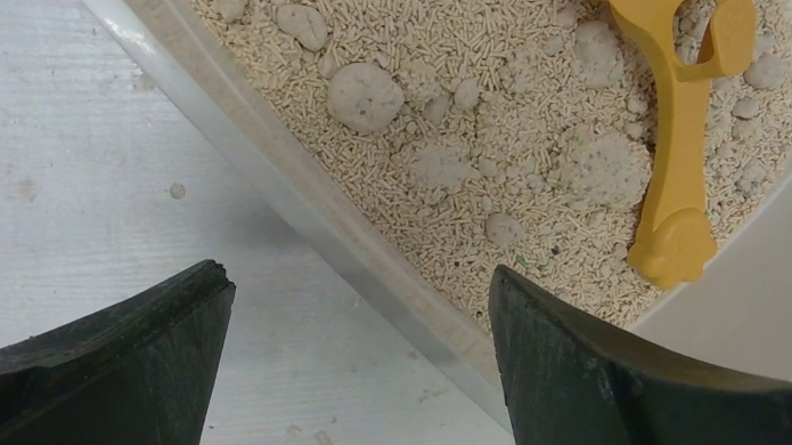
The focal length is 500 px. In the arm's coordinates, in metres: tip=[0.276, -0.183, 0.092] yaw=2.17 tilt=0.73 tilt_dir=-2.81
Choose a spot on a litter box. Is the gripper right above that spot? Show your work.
Litter box: at (768, 309)
Where the gripper would land: (354, 270)
Offset right in the image ≈ 0.207 m
Offset up in the image ≈ -0.041 m
Image right, in the arm's axes = (cos(yaw), sin(yaw)) = (cos(2.17), sin(2.17)) = (-0.564, 0.826)
Image up, in the arm's axes = (-sin(yaw), cos(yaw)) = (-0.826, -0.564)
Move = offset right × image right + offset up × image up = 0.207 × (-0.564, 0.826) + (-0.041) × (-0.826, -0.564) = (-0.083, 0.194) m
Target = tip + move = (0.276, -0.183) + (-0.083, 0.194) = (0.193, 0.011) m
Distance to move = √((-0.083)² + 0.194²) = 0.211 m
Lined up (within 0.02 m)? 0.211 ≥ 0.02, so no
